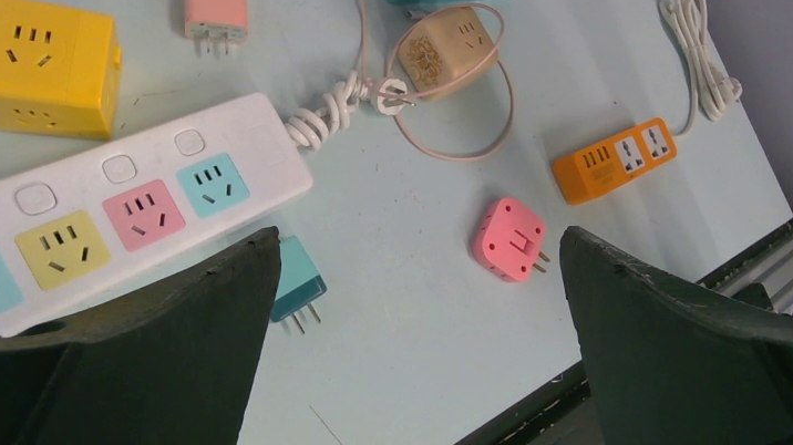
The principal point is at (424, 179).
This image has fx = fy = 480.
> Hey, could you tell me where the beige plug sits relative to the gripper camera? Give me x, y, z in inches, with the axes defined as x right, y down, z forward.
(0.8, -4.3, 15.2)
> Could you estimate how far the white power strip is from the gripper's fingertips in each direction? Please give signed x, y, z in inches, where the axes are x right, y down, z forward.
(-7.8, 0.3, 4.3)
